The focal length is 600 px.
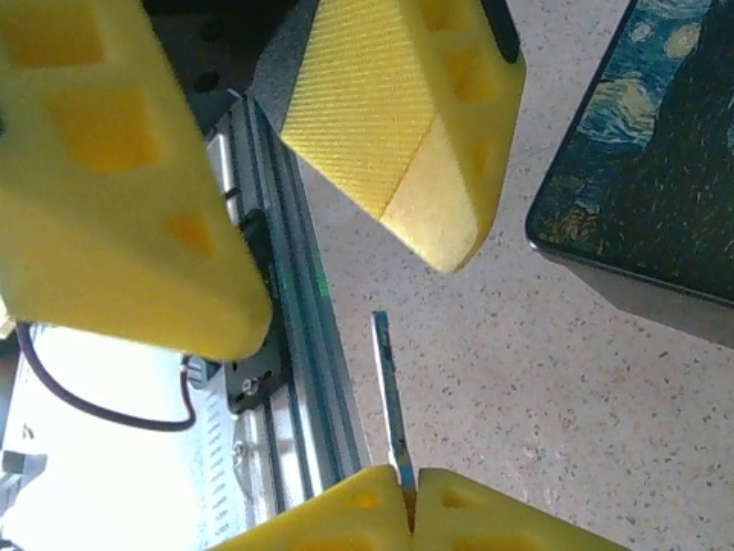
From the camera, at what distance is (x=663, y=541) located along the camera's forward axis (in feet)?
0.81

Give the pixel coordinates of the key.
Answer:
[389,380]

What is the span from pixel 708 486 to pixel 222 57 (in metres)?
0.25

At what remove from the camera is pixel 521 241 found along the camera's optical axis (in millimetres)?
362

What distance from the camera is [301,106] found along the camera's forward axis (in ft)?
0.43

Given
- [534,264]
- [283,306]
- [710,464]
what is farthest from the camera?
[283,306]

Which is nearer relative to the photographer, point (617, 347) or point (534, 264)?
point (617, 347)

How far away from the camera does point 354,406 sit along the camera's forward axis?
0.41 metres

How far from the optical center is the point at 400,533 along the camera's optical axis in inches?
2.73

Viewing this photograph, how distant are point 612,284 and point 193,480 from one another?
0.41m

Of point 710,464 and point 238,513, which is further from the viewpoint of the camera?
point 238,513

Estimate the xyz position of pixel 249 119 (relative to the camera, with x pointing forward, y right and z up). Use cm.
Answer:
(70.6, -13.6, 18.1)

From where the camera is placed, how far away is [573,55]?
386mm

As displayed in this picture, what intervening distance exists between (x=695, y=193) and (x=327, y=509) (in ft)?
0.61

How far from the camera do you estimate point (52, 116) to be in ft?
0.22

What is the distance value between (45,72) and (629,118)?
8.82 inches

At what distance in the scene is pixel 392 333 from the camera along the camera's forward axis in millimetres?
410

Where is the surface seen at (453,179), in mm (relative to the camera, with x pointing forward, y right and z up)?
(98, 14, 16)
